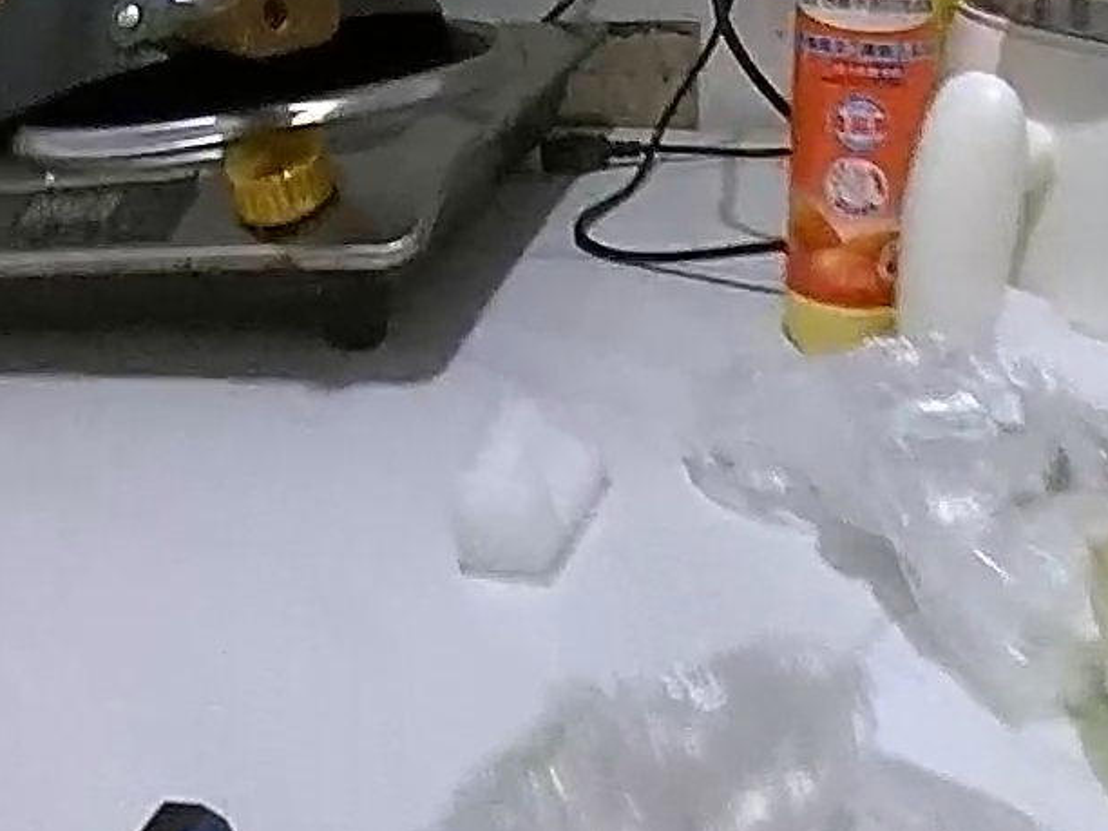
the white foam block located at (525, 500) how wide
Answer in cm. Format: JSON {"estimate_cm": 3.7}
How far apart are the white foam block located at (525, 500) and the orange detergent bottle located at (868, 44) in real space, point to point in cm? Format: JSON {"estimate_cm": 19.9}
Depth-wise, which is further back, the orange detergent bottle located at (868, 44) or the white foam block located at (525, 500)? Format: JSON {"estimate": "orange detergent bottle"}
